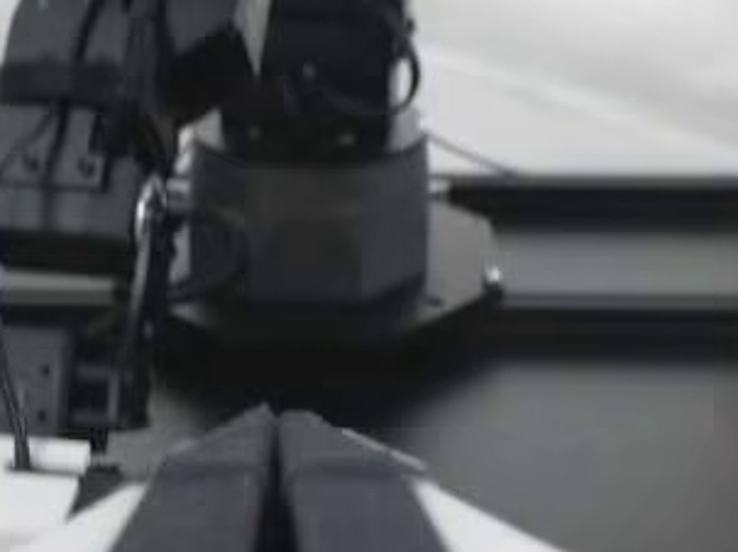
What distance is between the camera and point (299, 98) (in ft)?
2.259

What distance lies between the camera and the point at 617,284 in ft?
2.724

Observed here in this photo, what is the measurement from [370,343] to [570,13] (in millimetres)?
316

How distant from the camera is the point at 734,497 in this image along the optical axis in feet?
2.125

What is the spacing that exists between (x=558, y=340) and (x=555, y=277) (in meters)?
0.073

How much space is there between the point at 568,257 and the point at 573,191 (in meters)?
0.067

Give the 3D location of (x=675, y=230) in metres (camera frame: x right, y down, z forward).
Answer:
(0.173, -0.025, 0.895)

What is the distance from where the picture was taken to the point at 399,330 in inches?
28.58

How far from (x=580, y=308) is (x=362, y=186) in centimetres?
13.5

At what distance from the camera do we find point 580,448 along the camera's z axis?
2.230ft

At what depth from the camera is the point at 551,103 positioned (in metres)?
0.975

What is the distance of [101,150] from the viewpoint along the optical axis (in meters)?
0.410

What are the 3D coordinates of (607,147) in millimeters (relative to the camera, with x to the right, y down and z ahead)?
(148, -79, 985)

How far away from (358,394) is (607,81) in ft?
1.109

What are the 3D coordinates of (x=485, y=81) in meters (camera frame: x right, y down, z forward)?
(0.071, -0.119, 0.972)

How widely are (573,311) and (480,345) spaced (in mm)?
51

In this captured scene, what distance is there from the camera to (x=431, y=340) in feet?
2.455

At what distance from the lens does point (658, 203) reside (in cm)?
91.7
